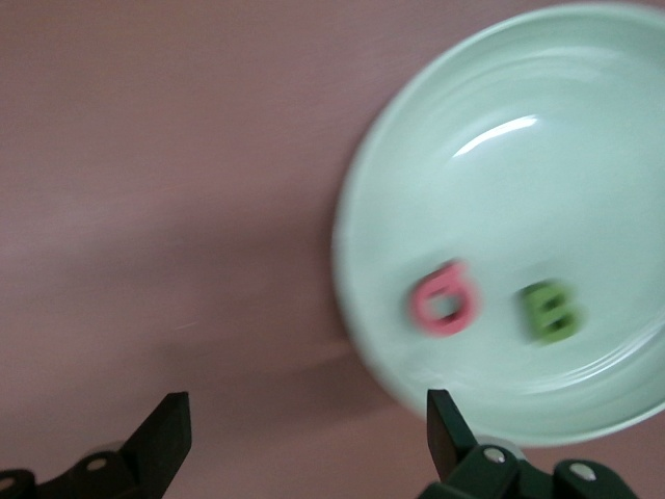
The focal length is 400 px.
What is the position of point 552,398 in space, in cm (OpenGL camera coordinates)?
(11.4, -7.7, -20.9)

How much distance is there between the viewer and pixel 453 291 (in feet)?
0.663

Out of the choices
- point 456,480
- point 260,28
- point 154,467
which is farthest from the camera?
point 260,28

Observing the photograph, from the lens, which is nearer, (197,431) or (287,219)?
(287,219)

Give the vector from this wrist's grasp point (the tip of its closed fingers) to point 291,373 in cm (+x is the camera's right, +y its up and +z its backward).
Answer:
(-1.3, -0.7, -5.6)

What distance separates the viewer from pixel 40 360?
21.9 cm

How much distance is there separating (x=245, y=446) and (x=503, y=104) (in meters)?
0.226

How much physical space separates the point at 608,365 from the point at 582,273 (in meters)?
0.051

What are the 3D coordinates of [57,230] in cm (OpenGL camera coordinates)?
(-14.2, 1.1, -20.4)

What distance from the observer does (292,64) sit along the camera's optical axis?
0.615ft

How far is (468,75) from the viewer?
0.177m

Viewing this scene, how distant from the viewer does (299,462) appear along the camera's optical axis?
0.232 m

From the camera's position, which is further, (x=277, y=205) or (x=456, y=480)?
(x=277, y=205)

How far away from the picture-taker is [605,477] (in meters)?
0.092

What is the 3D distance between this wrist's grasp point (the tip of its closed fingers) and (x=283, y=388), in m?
0.063

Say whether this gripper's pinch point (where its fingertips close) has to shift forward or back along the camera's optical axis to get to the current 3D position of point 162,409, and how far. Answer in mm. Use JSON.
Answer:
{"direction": "back", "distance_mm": 32}

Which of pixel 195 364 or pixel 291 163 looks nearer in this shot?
pixel 291 163

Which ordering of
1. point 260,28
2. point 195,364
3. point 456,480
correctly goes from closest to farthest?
point 456,480
point 260,28
point 195,364

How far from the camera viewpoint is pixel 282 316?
213 millimetres

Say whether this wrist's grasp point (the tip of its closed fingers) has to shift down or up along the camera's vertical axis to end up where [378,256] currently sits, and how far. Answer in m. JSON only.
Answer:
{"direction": "up", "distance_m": 0.057}

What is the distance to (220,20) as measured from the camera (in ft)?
0.603

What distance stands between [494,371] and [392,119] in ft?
0.461

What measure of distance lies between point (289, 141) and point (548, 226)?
0.440ft

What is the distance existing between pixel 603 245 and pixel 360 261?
0.404ft

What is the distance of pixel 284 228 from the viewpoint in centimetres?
20.3

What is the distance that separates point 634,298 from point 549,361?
53 mm

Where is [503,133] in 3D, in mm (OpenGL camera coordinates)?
(80, 56, -189)
